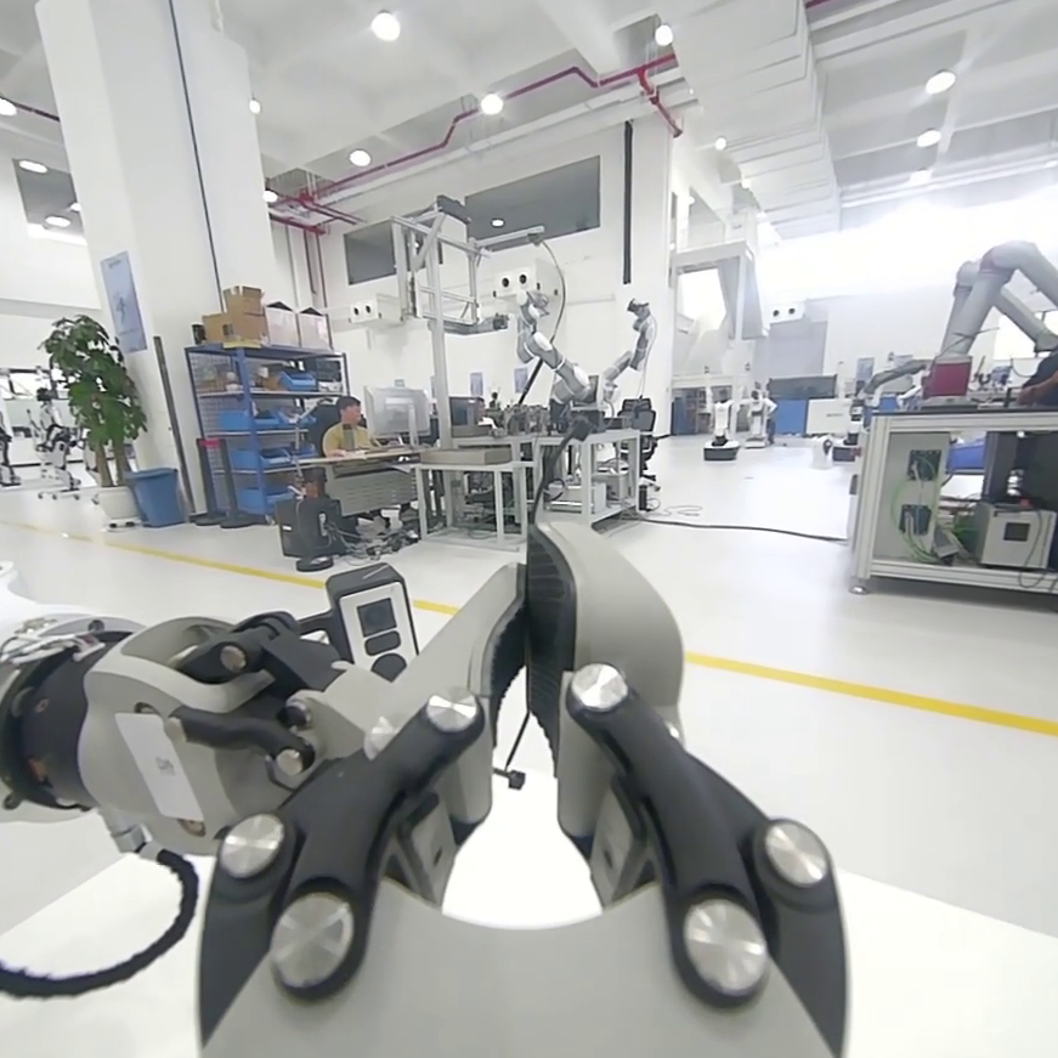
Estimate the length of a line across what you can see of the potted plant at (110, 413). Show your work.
Real span ≈ 47.5 cm
Edges: (79, 424), (139, 403)
Span in pixels = √((139 − 79)² + (424 − 403)²) = 64 px
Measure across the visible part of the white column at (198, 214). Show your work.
Real span ≈ 126.3 cm
Edges: (87, 239), (263, 201)
Span in pixels = √((263 − 87)² + (239 − 201)²) = 180 px
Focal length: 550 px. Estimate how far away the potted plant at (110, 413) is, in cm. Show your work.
Depth = focal length × real span / span in pixels = 550 × 47.5 / 64 = 408.2 cm
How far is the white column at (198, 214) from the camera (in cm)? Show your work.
Depth = focal length × real span / span in pixels = 550 × 126.3 / 180 = 385.9 cm
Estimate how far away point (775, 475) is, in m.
5.84
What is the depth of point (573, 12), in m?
4.00
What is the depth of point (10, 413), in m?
5.89
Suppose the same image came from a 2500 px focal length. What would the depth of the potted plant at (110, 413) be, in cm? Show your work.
Depth = focal length × real span / span in pixels = 2500 × 47.5 / 64 = 1855.5 cm
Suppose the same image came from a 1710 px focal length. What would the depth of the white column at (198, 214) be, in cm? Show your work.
Depth = focal length × real span / span in pixels = 1710 × 126.3 / 180 = 1199.8 cm
